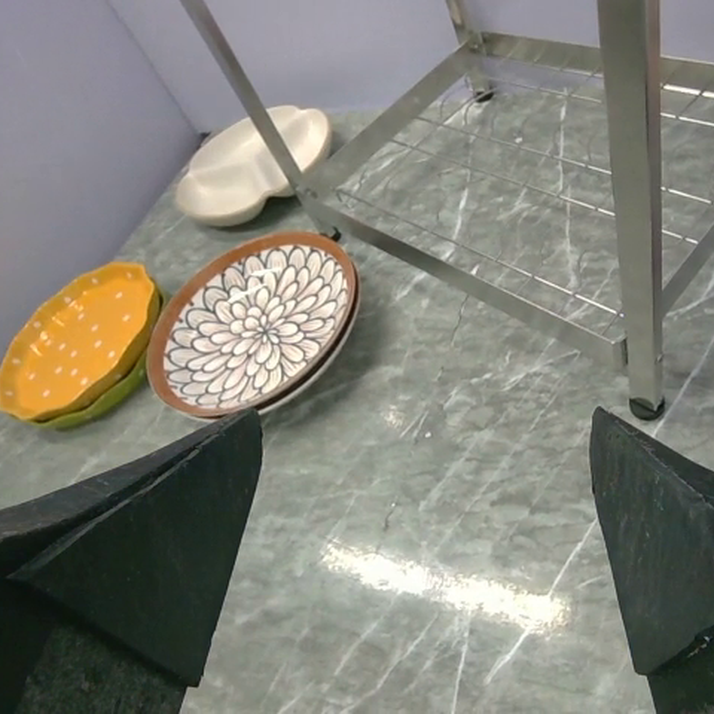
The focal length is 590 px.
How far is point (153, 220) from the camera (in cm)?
77.4
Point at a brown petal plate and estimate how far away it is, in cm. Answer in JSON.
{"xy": [258, 320], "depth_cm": 56.0}
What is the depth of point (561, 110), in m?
0.636
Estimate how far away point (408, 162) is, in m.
0.666
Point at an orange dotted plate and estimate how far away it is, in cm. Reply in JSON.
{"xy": [82, 341], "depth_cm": 61.7}
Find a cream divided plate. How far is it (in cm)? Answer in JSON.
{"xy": [225, 189], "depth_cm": 71.1}
